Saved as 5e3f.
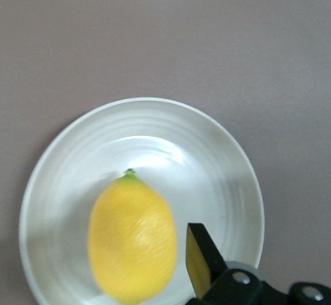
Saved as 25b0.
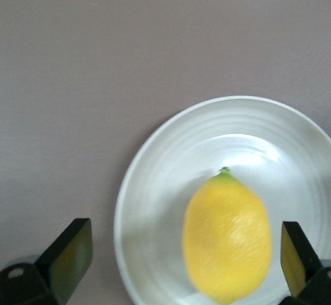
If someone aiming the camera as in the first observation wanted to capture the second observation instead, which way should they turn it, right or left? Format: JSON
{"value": "left"}

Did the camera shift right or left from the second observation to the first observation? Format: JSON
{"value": "right"}

